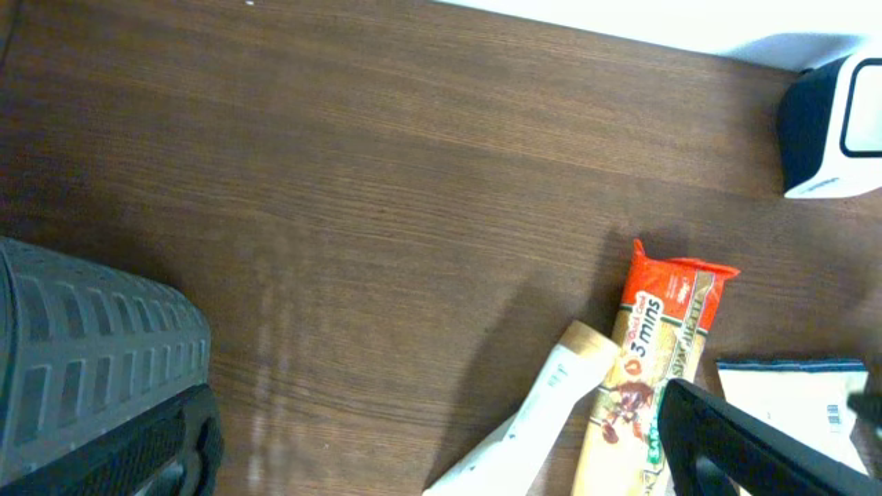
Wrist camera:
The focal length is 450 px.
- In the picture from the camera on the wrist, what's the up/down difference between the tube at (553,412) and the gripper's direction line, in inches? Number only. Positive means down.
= 8.9
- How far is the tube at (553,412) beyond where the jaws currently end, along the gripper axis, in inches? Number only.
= 8.5
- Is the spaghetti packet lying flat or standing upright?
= Lying flat
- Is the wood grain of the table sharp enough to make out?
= Yes, it is visible
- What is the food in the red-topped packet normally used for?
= It is pasta that is cooked and eaten as a meal.
